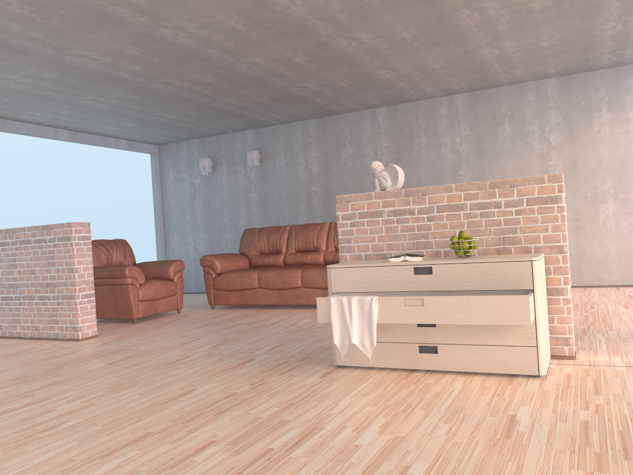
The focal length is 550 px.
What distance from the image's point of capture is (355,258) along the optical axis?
12.0 ft

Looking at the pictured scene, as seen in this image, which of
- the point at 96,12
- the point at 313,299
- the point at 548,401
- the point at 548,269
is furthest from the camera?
the point at 313,299

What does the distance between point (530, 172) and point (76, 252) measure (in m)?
5.08

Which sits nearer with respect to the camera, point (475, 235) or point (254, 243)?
point (475, 235)

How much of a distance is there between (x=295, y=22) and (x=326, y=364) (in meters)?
2.64

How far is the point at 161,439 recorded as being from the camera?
225cm

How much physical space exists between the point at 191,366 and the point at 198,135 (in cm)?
555

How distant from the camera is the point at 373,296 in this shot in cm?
291

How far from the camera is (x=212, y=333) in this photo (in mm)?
4835

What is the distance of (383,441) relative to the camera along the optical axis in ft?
6.79

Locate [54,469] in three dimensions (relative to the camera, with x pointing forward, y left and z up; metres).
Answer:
(2.00, 0.96, -0.85)

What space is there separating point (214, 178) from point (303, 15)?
15.7 feet

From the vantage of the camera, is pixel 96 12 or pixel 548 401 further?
pixel 96 12

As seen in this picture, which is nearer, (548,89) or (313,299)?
(313,299)

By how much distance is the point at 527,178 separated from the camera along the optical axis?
10.4ft

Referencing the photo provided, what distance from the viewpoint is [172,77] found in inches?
216

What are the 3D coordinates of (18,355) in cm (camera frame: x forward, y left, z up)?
(437, 237, -94)

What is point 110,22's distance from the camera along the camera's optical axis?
406 cm

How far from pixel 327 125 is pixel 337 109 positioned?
0.46 metres

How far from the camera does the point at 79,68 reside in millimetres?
5026

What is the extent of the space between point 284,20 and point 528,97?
3.63 metres

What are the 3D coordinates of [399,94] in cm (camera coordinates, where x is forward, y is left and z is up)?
(674, -101, 176)

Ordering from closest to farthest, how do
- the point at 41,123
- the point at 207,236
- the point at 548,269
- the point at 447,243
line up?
the point at 548,269
the point at 447,243
the point at 41,123
the point at 207,236
